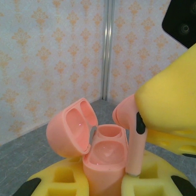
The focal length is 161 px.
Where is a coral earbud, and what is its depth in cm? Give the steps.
Pixel: (134, 147)
Endpoints: (123, 100), (140, 171)
Size in pixels = √((140 − 123)² + (171 − 100)²) = 73 px
Physical size ≈ 2.9 cm
Depth = focal length × physical size ÷ size in pixels = 161 × 2.9 ÷ 73 = 6.4 cm
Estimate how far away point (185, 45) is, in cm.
13.3
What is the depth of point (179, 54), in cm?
63.3
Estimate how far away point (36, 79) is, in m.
0.598
